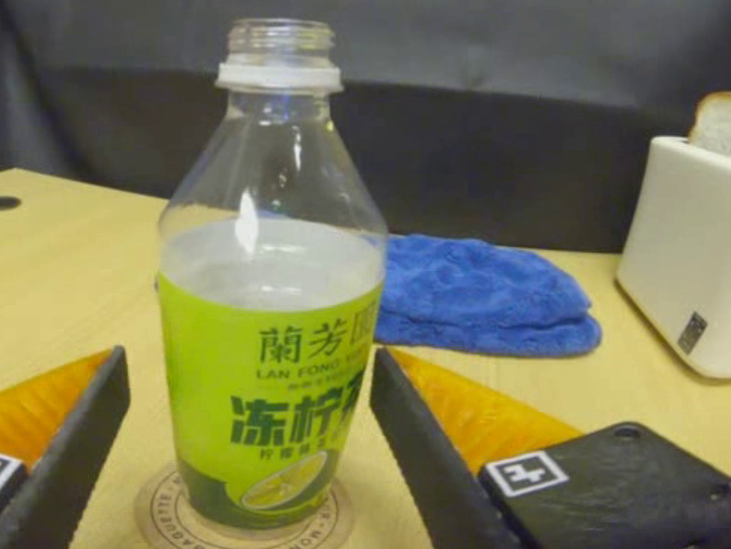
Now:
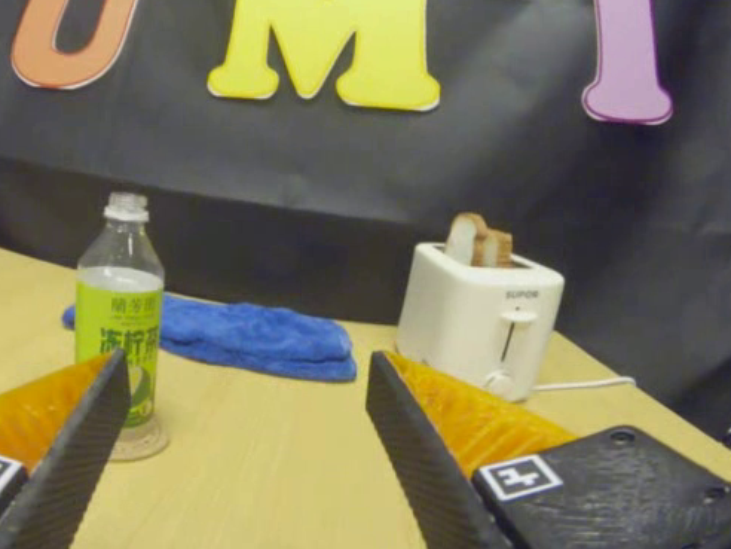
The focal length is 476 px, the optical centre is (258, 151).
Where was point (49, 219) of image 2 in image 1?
[137, 143]
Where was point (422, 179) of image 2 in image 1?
[644, 48]
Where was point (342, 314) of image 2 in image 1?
[540, 241]
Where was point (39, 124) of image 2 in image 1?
[114, 20]
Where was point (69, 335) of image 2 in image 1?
[156, 310]
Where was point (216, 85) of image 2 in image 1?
out of view
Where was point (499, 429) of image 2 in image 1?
on the gripper
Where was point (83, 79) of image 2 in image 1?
out of view
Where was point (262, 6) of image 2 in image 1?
out of view
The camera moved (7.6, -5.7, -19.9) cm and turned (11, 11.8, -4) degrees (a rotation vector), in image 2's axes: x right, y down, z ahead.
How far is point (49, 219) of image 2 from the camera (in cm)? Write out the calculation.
Same point in image 1: (137, 143)
Lens distortion: too large to triangulate
Estimated depth ≈ 82.4 cm
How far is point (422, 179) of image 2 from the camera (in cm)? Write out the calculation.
Same point in image 1: (644, 48)
Lens distortion: too large to triangulate
Estimated depth ≈ 62.3 cm
